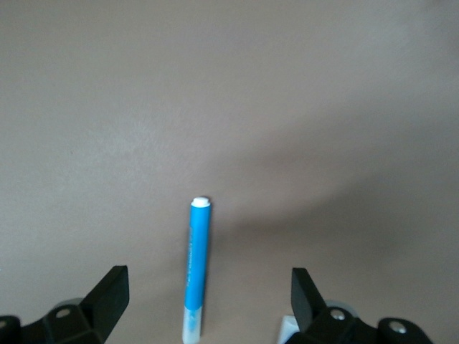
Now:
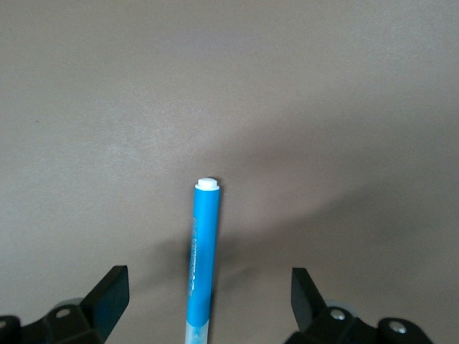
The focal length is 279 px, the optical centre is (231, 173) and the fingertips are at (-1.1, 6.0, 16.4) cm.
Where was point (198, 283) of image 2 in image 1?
[193, 276]
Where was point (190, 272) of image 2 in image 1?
[187, 268]
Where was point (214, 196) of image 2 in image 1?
[206, 212]
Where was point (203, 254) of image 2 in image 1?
[197, 256]
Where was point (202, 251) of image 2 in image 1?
[197, 253]
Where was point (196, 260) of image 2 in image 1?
[191, 260]
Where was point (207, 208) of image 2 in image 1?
[201, 221]
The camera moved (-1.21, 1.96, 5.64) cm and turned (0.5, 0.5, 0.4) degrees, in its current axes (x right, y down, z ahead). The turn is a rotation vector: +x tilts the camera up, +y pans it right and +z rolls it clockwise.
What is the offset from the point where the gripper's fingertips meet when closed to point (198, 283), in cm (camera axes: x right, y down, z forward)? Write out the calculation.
Match in image 1: (193, 276)
Lens distortion: small
Corrected for the turn = (193, 276) rotated by (-0.5, -0.5, -0.4) degrees = (191, 279)
Disparity in x = 191 - 198 = -7 px, too small to triangulate
Depth ≈ 18.1 cm
Right of the camera = (x - centre x) * depth / focal length = (198 - 231) * 18.1 / 279 = -2.1 cm
Down from the camera = (y - centre y) * depth / focal length = (283 - 173) * 18.1 / 279 = 7.1 cm
From the fingertips = (right, down, depth) - fingertips = (-2.1, 7.1, 18.1) - (-1.1, 6.0, 16.4) = (-1.0, 1.1, 1.7) cm
Between the fingers? no
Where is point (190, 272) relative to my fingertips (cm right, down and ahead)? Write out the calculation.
Match in image 1: (187, 268)
Lens distortion: small
Corrected for the turn = (187, 268) rotated by (-0.5, -0.5, -0.4) degrees = (185, 271)
Disparity in x = 185 - 190 = -5 px, too small to triangulate
Depth ≈ 18.4 cm
Right of the camera = (x - centre x) * depth / focal length = (190 - 231) * 18.4 / 279 = -2.7 cm
Down from the camera = (y - centre y) * depth / focal length = (272 - 173) * 18.4 / 279 = 6.5 cm
From the fingertips = (right, down, depth) - fingertips = (-2.7, 6.5, 18.4) - (-1.1, 6.0, 16.4) = (-1.6, 0.5, 2.0) cm
Between the fingers? no
